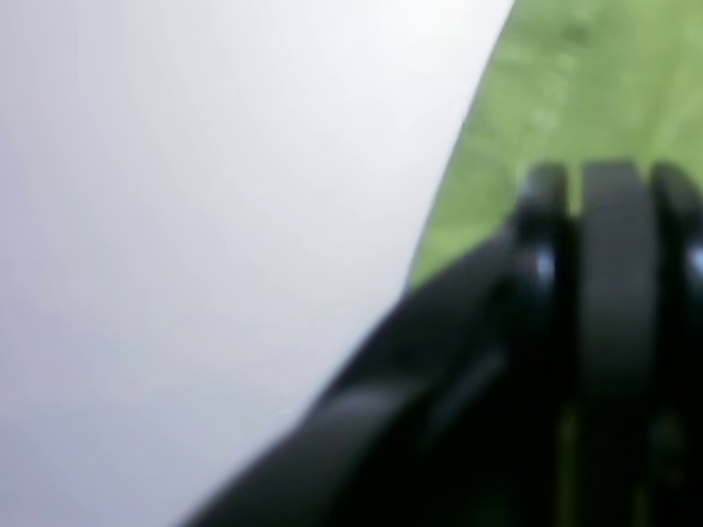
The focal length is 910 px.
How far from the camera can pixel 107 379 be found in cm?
19.6

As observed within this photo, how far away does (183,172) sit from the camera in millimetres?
204

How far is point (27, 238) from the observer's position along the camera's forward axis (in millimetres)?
202

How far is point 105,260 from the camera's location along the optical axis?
7.91 inches

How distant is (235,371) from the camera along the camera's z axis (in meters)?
0.196

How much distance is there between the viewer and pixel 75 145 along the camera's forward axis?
0.675ft

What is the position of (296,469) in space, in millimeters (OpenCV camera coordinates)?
(-4, 16, 75)

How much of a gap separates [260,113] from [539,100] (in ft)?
0.201

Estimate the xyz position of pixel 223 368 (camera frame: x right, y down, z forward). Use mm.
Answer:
(-24, 21, 196)

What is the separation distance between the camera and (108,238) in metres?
0.202

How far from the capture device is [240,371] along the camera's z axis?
7.71 inches

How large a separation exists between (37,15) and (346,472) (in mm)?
166

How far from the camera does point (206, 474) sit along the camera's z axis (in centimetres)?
19.1

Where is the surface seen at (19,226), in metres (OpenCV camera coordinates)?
(-0.063, -0.007, 0.203)

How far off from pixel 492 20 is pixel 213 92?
0.064 meters
